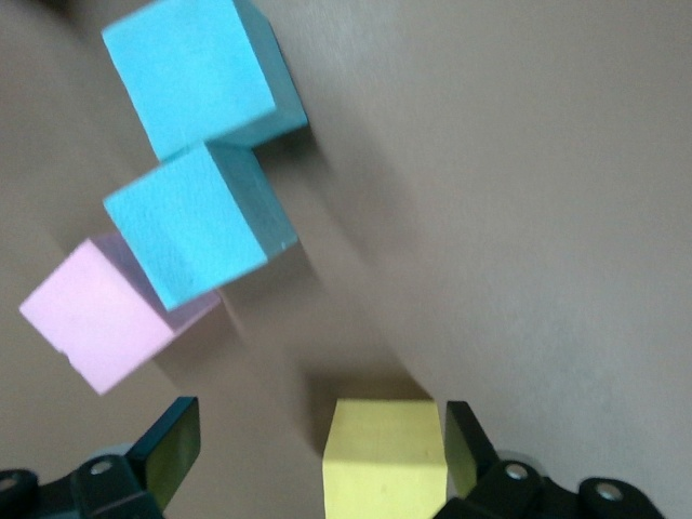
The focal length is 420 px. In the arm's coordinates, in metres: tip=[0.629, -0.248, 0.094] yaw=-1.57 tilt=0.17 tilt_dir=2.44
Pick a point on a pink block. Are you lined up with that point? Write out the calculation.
Pink block: pixel (97, 308)
Where the gripper would land: (349, 330)
Error right in the image ≈ -0.120 m
Error up in the image ≈ 0.032 m
Image right, in the arm's axes = (cos(yaw), sin(yaw)) = (cos(-1.57), sin(-1.57)) = (0.001, -1.000)
Image up, in the arm's axes = (-sin(yaw), cos(yaw)) = (1.000, 0.001)
Move = error right × image right + error up × image up = -0.120 × (0.001, -1.000) + 0.032 × (1.000, 0.001) = (0.032, 0.120) m
Target = tip + move = (0.629, -0.248) + (0.032, 0.120) = (0.661, -0.128) m
Length of the move = √(0.032² + 0.120²) = 0.124 m
Lined up (within 0.02 m)? 0.124 ≥ 0.02, so no
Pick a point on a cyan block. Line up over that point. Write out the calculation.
Cyan block: pixel (202, 221)
Where the gripper would land: (349, 330)
Error right in the image ≈ -0.058 m
Error up in the image ≈ 0.076 m
Image right, in the arm's axes = (cos(yaw), sin(yaw)) = (cos(-1.57), sin(-1.57)) = (0.001, -1.000)
Image up, in the arm's axes = (-sin(yaw), cos(yaw)) = (1.000, 0.001)
Move = error right × image right + error up × image up = -0.058 × (0.001, -1.000) + 0.076 × (1.000, 0.001) = (0.076, 0.058) m
Target = tip + move = (0.629, -0.248) + (0.076, 0.058) = (0.705, -0.190) m
Length of the move = √(0.076² + 0.058²) = 0.096 m
Lined up already (within 0.02 m)? 0.096 ≥ 0.02, so no
